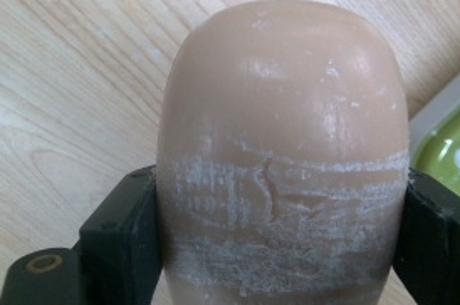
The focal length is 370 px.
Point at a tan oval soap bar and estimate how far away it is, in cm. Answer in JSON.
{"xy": [281, 148], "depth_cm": 6.6}
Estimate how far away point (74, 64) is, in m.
0.145
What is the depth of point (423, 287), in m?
0.080
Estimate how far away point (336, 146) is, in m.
0.067
